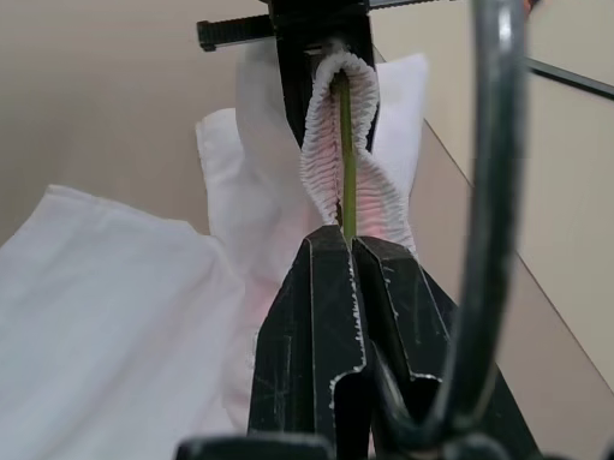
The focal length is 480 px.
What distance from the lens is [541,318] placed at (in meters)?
0.352

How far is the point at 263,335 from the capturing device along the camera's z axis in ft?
0.229

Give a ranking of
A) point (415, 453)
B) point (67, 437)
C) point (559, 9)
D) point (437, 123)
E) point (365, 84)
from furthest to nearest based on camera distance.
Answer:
point (559, 9), point (437, 123), point (67, 437), point (365, 84), point (415, 453)

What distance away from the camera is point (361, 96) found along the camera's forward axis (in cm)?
14.7

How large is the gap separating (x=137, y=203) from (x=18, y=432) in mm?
146

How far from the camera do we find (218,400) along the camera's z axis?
26.5 cm

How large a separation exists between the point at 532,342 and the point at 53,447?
0.307 metres

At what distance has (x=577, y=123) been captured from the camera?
1.552 ft

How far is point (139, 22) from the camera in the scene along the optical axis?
1.320 feet

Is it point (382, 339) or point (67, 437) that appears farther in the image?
point (67, 437)

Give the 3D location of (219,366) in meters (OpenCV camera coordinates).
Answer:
(-0.049, 0.077, 0.273)

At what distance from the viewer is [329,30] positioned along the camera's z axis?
0.594 feet

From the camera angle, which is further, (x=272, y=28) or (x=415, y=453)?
(x=272, y=28)

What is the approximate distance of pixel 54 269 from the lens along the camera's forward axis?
286 millimetres

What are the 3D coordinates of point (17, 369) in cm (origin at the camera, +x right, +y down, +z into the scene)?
(-15.4, 7.4, 25.6)

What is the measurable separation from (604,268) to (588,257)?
0.053 feet

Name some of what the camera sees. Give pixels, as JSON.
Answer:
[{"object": "wire hanger", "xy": [496, 168]}]

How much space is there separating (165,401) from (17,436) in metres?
0.071
